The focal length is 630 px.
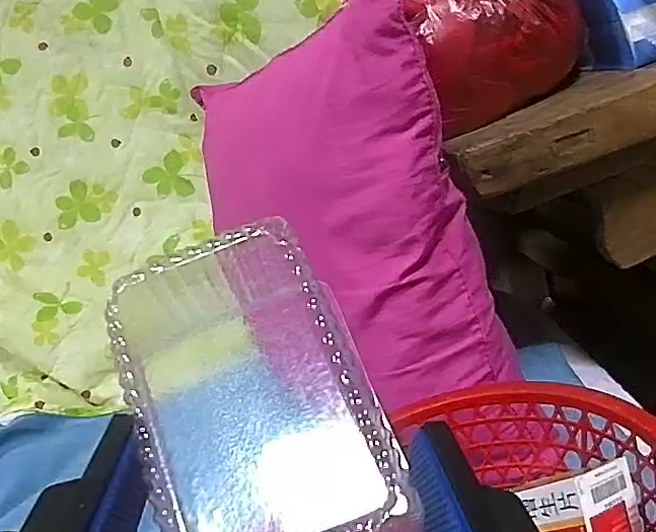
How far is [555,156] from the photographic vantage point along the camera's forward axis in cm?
41.3

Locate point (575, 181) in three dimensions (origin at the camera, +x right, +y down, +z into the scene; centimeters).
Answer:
(19.2, -6.4, 45.2)

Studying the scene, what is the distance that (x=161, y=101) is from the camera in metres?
1.128

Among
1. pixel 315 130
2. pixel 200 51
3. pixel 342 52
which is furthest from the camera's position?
pixel 200 51

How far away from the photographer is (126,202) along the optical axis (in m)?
1.160

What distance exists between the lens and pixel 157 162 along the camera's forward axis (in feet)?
3.777

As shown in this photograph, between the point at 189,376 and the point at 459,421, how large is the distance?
269 mm

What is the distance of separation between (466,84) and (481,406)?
0.233 metres

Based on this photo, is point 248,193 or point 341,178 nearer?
point 341,178

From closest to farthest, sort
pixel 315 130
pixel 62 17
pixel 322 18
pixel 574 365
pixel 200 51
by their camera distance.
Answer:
1. pixel 315 130
2. pixel 574 365
3. pixel 322 18
4. pixel 200 51
5. pixel 62 17

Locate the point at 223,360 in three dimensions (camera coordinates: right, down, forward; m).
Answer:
(-0.021, 0.019, 0.126)

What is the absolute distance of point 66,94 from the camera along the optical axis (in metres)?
1.128

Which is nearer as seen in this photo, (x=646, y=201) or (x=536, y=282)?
(x=646, y=201)

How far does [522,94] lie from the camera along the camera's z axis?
460 millimetres

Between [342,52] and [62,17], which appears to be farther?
[62,17]

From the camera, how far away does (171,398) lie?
0.122 m

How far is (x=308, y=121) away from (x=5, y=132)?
3.264 ft

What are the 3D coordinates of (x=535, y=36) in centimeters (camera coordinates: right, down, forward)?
(16.3, -17.5, 44.0)

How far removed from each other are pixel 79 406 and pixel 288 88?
2.714 ft

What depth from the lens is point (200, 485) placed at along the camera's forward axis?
4.37 inches

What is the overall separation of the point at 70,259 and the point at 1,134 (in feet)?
1.013

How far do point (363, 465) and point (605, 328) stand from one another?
36.54 inches

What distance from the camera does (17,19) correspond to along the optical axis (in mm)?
1093
